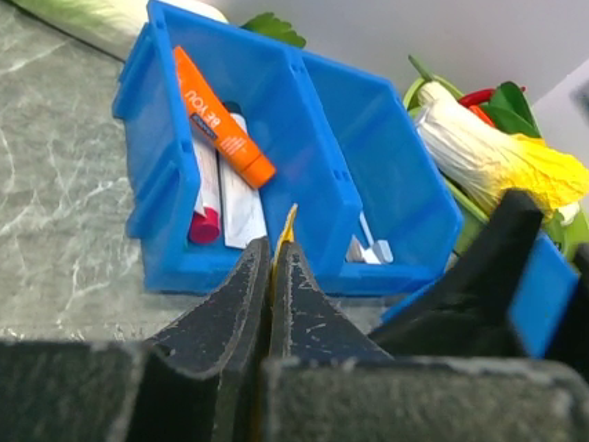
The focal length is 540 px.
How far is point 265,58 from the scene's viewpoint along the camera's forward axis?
540 millimetres

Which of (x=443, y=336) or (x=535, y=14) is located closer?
(x=443, y=336)

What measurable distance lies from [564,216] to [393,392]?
878mm

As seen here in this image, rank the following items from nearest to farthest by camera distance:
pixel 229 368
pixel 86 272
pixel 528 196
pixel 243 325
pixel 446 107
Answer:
1. pixel 229 368
2. pixel 243 325
3. pixel 528 196
4. pixel 86 272
5. pixel 446 107

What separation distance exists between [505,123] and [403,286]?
36.0 cm

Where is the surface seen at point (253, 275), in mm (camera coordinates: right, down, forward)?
(-9, 11, 113)

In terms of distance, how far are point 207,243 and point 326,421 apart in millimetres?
458

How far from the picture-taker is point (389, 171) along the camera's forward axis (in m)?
0.62

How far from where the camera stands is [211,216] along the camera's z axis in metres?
0.47

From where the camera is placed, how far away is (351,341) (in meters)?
0.08

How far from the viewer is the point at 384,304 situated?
576 millimetres

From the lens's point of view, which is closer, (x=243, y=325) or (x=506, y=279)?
(x=243, y=325)

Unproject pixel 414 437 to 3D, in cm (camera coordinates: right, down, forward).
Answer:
(0.7, 1.2, 3.2)

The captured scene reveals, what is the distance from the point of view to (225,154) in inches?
20.05

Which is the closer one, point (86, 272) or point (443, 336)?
point (443, 336)

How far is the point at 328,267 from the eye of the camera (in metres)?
0.47

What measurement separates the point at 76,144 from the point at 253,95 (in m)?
0.19

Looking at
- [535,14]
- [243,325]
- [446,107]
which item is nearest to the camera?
[243,325]

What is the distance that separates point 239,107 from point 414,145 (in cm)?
19.6

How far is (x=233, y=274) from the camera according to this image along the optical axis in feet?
0.38

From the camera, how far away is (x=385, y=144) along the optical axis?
0.62m

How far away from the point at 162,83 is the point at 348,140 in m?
0.30

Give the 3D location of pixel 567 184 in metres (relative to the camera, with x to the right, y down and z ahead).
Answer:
(0.309, -0.042, 0.603)
